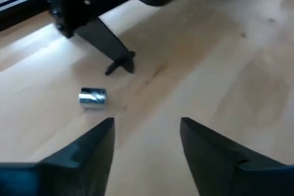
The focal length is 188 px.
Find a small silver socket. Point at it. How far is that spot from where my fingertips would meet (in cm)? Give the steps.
Where the fingertips would meet: at (150, 126), depth ≈ 11.0 cm
Small silver socket: at (92, 97), depth ≈ 14.8 cm
Forward = object depth − fingertip depth = 14.8 − 11.0 = 3.8 cm
Right of the fingertips ≈ -4.3 cm
Down from the fingertips ≈ -1.6 cm
Distance = √(forward² + right² + down²) = √(3.8² + (-4.3)² + (-1.6)²) = 6.0 cm
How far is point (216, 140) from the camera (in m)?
0.075
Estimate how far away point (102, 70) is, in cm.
18.1
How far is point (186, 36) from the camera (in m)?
0.220
